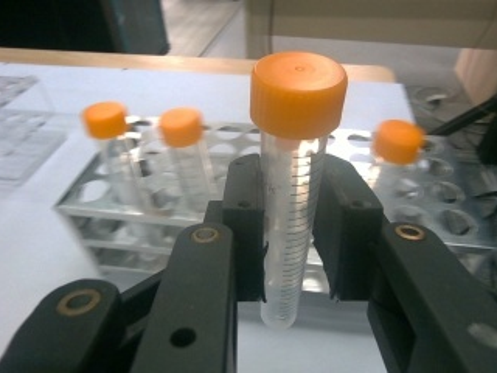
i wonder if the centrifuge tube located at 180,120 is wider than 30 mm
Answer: No.
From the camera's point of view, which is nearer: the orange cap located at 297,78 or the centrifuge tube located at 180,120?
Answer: orange cap
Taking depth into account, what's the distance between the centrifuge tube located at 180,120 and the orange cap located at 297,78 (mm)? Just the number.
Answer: 107
